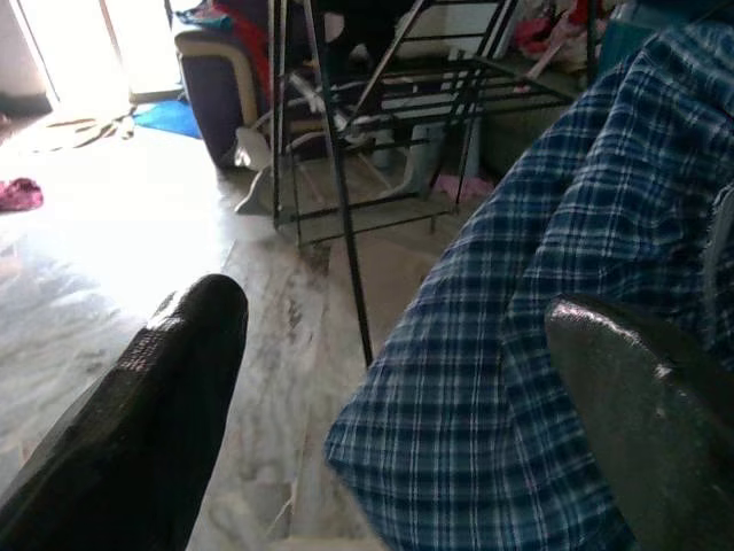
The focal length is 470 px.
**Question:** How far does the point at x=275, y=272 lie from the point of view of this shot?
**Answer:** Around 1.277m

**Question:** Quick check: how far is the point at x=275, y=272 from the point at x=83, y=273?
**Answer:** Around 0.514m

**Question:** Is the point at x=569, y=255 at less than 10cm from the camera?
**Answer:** No

